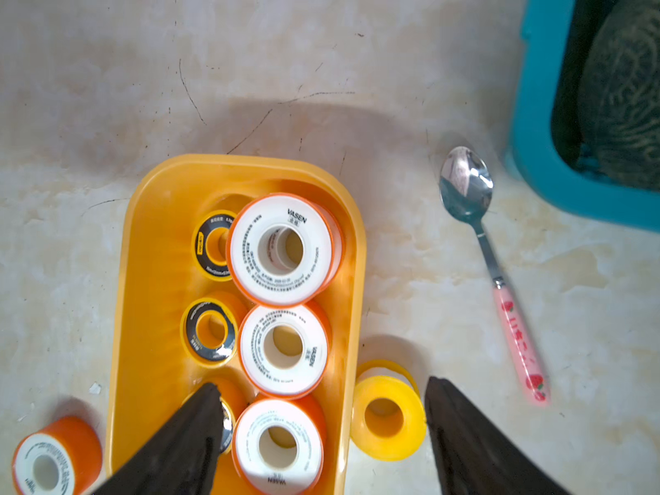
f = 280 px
3D dist the spot at (x=630, y=257) to the spot at (x=318, y=355) = 23.3 cm
the spoon z distance from camera = 20.9 cm
estimated depth of the spot at (x=234, y=295) = 24.2 cm
all-yellow spool (x, y) = (x=386, y=417)
